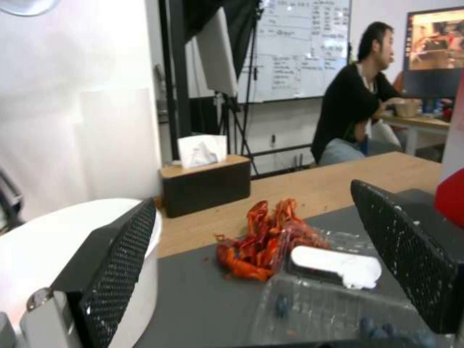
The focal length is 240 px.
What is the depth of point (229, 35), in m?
1.142
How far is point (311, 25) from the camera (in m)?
2.584
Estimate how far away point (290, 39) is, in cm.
253.6
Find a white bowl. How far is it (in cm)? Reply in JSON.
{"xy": [44, 252], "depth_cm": 34.7}
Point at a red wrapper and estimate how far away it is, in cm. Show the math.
Position in the image: (263, 242)
Edges: (219, 263), (303, 220)
Size in pixels = sqrt((303 - 219)^2 + (263 - 220)^2) = 94 px
Actual size: about 16.0 cm
Distance = focal length * actual size / size in pixels = 240 * 16.0 / 94 = 40.9 cm
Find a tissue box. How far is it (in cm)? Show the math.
Position in the image: (205, 184)
Edges: (160, 192), (251, 179)
Size in pixels = sqrt((251 - 160)^2 + (192 - 179)^2) = 92 px
Actual size: about 22.7 cm
Distance = focal length * actual size / size in pixels = 240 * 22.7 / 92 = 59.2 cm
